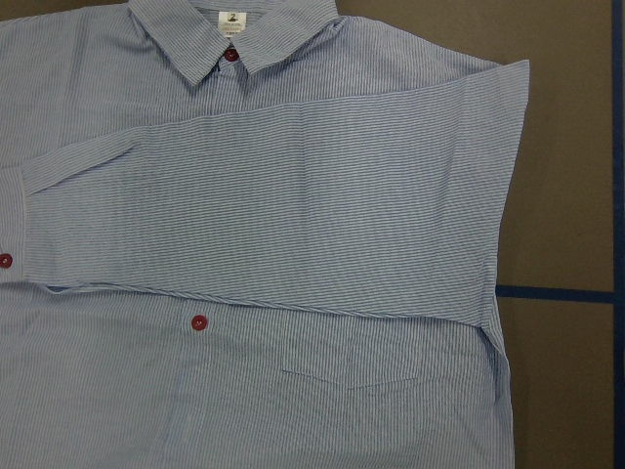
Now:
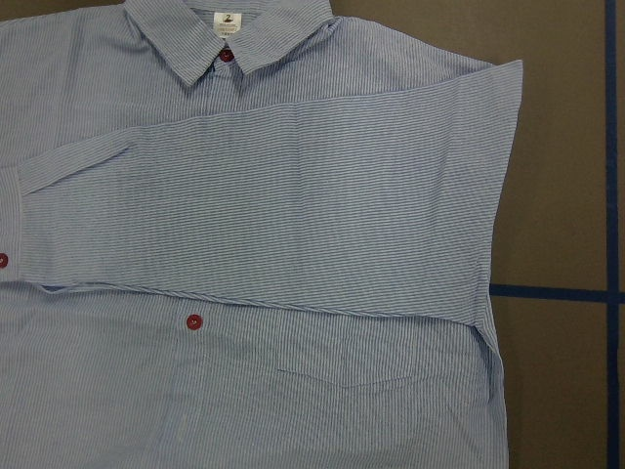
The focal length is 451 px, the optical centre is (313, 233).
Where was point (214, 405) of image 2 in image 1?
[219, 405]
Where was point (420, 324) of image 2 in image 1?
[426, 325]
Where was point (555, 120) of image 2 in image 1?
[561, 120]
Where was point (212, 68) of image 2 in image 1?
[217, 68]
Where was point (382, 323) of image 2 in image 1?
[388, 324]
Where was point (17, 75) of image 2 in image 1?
[20, 75]
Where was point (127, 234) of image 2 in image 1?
[132, 234]
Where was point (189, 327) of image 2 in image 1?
[194, 328]
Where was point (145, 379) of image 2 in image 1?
[149, 380]
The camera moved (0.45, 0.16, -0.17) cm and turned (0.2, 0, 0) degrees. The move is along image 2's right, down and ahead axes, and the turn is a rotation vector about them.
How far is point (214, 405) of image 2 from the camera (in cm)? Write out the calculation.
Match in image 1: (219, 405)
Lens distortion: small
With the camera's turn undone = (219, 405) rotated by (-0.2, 0, 0) degrees = (219, 407)
Disparity in x = 219 - 214 = 5 px, too small to triangulate
Depth by eye ≈ 37.4 cm
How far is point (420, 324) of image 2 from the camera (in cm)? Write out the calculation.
Match in image 1: (426, 325)
Lens distortion: small
With the camera's turn undone = (426, 325) rotated by (-0.2, 0, 0) degrees = (426, 327)
Disparity in x = 426 - 420 = 6 px, too small to triangulate
Depth by eye ≈ 38.1 cm
